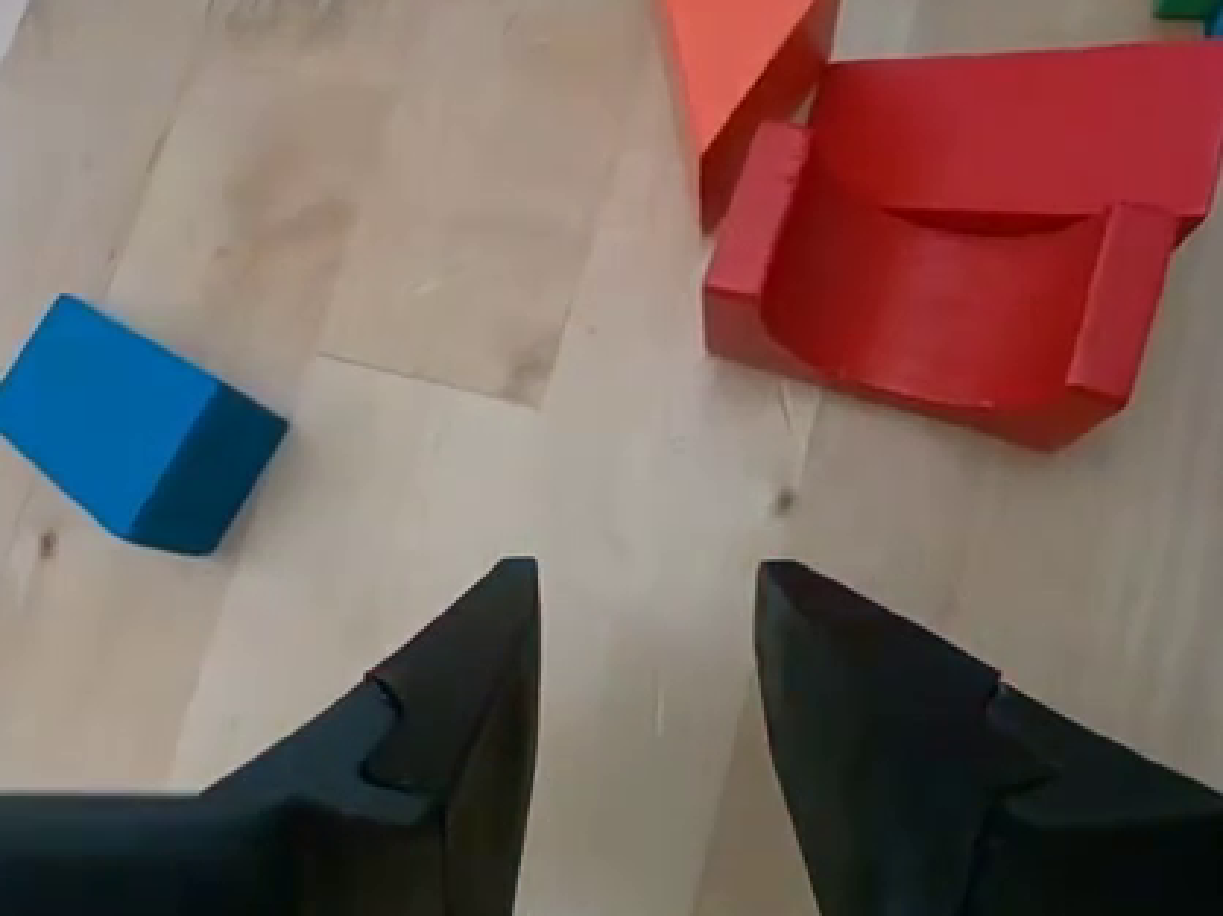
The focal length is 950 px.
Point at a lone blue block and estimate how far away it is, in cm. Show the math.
Position in the image: (133, 425)
Edges: (82, 510), (175, 354)
Apparent span = sqrt((175 - 82)^2 + (510 - 354)^2) = 182 px
Actual span ≈ 3.0 cm
Depth = focal length * actual span / apparent span = 950 * 3.0 / 182 = 15.7 cm
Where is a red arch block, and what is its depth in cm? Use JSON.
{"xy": [981, 235], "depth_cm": 15.2}
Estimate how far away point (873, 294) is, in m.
0.153
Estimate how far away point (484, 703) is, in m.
0.072
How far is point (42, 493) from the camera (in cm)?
18.2
